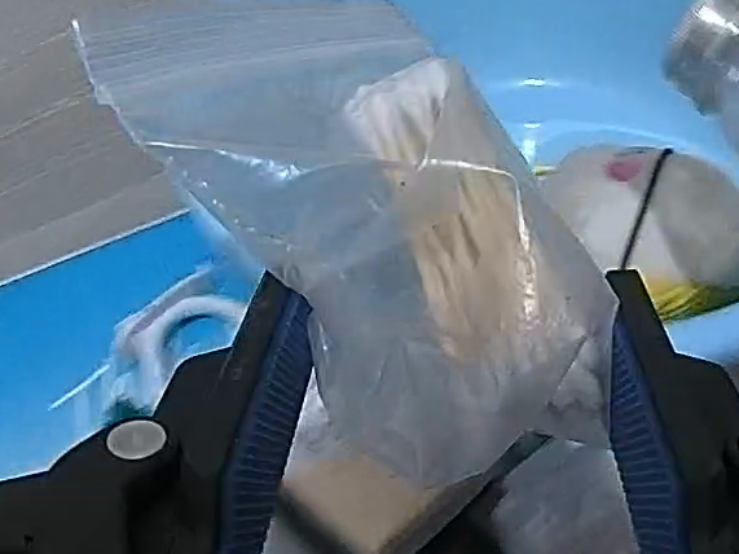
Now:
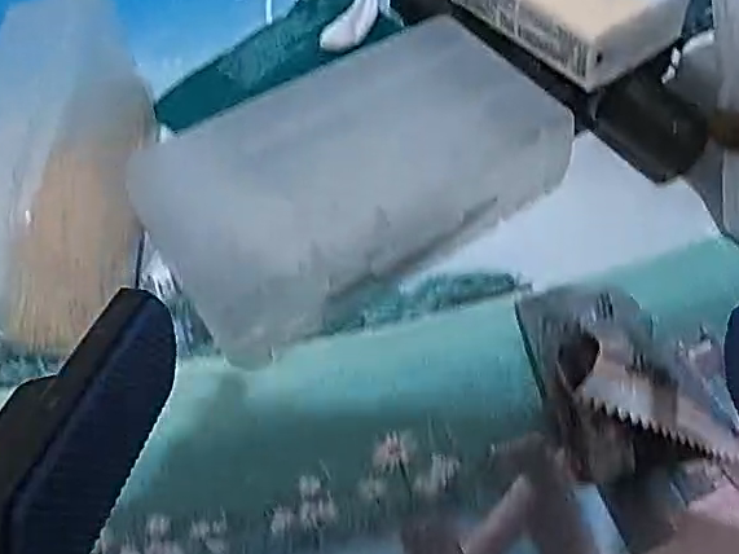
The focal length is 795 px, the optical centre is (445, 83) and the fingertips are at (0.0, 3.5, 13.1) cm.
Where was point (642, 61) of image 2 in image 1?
[441, 529]
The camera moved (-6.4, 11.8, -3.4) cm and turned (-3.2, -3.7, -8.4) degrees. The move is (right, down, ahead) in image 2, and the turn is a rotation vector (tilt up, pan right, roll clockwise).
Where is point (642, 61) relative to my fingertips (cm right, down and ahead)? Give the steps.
Match in image 1: (441, 529)
Lens distortion: too large to triangulate
Estimated depth ≈ 23.9 cm
Right of the camera ≈ 6.1 cm
Down from the camera ≈ -0.7 cm
From the fingertips = (right, down, depth) − fingertips = (6.1, -0.7, 23.9) − (0.0, 3.5, 13.1) = (6.1, -4.2, 10.8) cm
Would closing now pinch that exact spot? no
